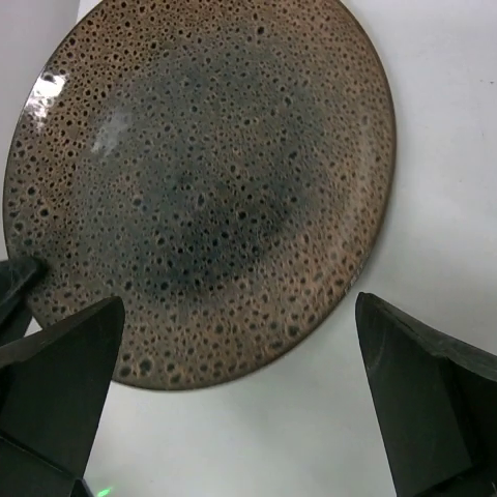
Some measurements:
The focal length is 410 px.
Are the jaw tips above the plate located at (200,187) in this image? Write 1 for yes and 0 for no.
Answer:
0.
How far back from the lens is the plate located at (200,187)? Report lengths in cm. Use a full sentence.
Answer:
From the lens, the plate is about 22.5cm away.
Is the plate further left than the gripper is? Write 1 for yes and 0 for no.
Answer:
1
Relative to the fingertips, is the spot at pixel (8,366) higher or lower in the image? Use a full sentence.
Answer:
In the image, the spot at pixel (8,366) appears lower than the fingertips.
